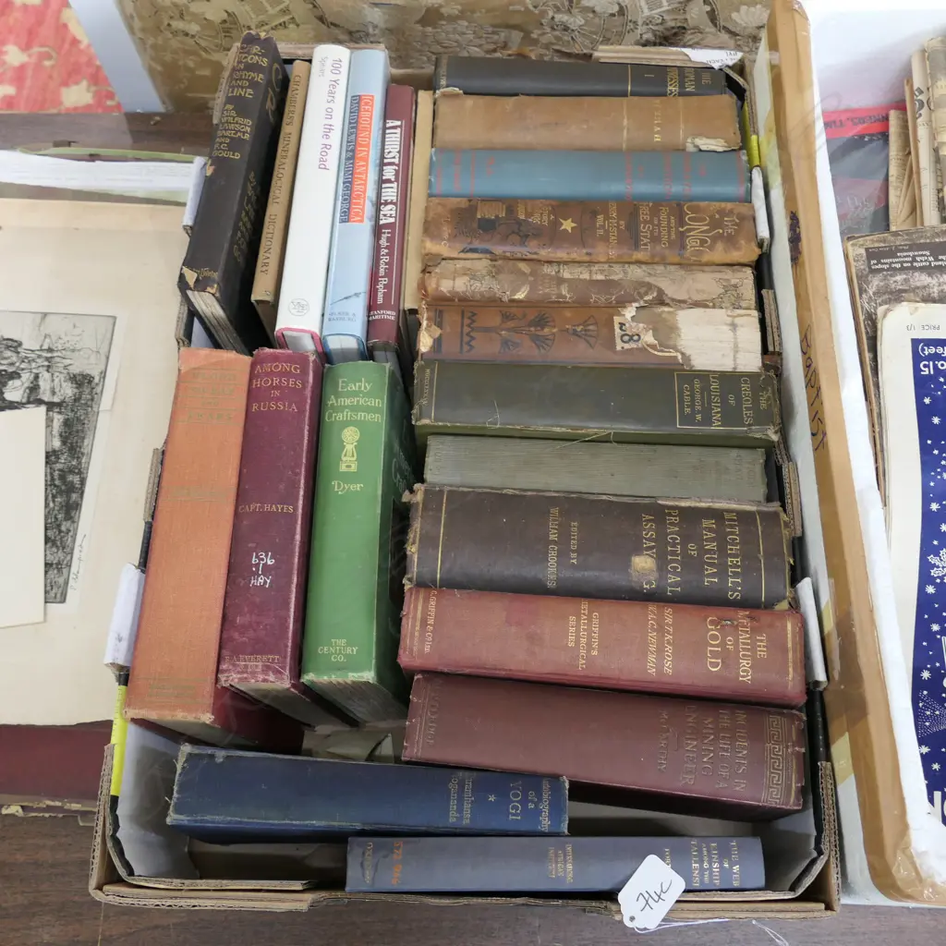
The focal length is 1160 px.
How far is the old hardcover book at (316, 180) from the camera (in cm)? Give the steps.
Edges: (328, 43), (297, 351)
Physical size ≈ 23.1 cm
Apparent size = √((328 − 297)² + (351 − 43)²) = 310 px
Depth = focal length × physical size / apparent size = 1160 × 23.1 / 310 = 86.4 cm
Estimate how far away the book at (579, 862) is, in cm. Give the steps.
Edges: (346, 865), (764, 865)
Physical size ≈ 25.2 cm
Apparent size = 764 − 346 = 418 px
Depth = focal length × physical size / apparent size = 1160 × 25.2 / 418 = 69.9 cm
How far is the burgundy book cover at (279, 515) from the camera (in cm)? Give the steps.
Edges: (265, 348), (286, 715)
Physical size ≈ 25.2 cm
Apparent size = √((286 − 265)² + (715 − 348)²) = 368 px
Depth = focal length × physical size / apparent size = 1160 × 25.2 / 368 = 79.4 cm
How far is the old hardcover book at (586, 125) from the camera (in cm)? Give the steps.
Edges: (433, 121), (739, 123)
Physical size ≈ 23.7 cm
Apparent size = √((739 − 433)² + (123 − 121)²) = 306 px
Depth = focal length × physical size / apparent size = 1160 × 23.7 / 306 = 89.8 cm
